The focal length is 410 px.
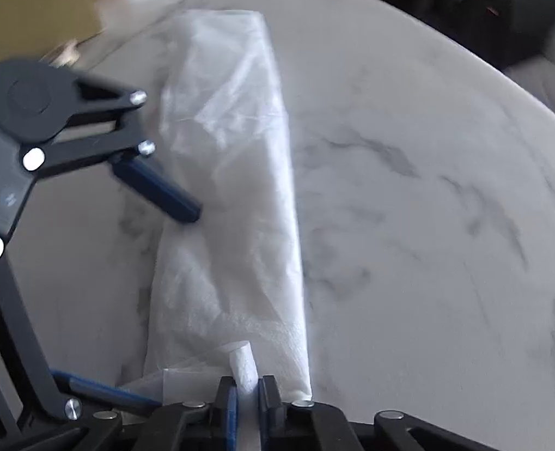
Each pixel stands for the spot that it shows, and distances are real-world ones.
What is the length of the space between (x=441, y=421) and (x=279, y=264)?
10.7 centimetres

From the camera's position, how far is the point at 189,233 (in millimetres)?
213

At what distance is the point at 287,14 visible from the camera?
37.1 centimetres

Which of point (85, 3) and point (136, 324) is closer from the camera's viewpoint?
point (136, 324)

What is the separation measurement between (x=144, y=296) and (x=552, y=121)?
1.076 ft

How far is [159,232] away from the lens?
226mm

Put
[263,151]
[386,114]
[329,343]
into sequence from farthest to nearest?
[386,114]
[263,151]
[329,343]

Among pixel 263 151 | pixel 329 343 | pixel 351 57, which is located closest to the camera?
pixel 329 343

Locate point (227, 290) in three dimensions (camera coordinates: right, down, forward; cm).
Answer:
(-2.4, 3.1, 19.1)

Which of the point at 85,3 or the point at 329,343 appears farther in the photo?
the point at 85,3

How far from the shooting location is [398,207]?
22.7 cm

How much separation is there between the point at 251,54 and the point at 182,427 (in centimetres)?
25.0

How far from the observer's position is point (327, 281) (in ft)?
0.665

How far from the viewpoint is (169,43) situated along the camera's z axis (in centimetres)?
35.4

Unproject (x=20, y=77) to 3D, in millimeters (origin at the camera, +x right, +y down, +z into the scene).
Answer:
(-106, -68, 140)

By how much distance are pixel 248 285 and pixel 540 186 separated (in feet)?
0.670

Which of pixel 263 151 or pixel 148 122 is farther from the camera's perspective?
pixel 148 122

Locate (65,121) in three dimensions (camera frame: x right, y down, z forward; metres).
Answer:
(-0.089, -0.048, 0.154)

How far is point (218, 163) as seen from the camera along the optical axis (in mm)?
226

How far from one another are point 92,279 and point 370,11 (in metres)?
0.359

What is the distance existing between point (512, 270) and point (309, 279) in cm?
11.6

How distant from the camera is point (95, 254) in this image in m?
0.221

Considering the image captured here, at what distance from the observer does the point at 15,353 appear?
4.46 inches
